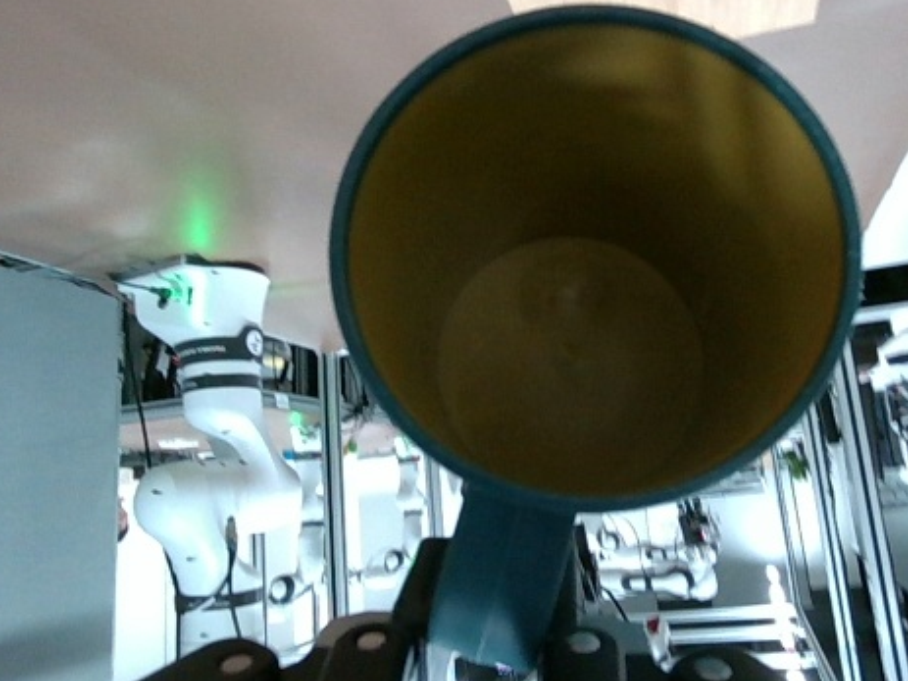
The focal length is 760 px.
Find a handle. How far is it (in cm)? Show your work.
Pixel: (499, 579)
Opposite edges: (443, 563), (556, 598)
Apparent span = sqrt((556 - 443)**2 + (598 - 563)**2) = 118 px
Actual span ~ 1.9 cm
Distance from the camera = focal length * actual span / apparent span = 760 * 1.9 / 118 = 12.2 cm
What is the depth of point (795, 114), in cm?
11.7
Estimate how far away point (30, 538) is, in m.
1.61
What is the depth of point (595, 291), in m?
0.21
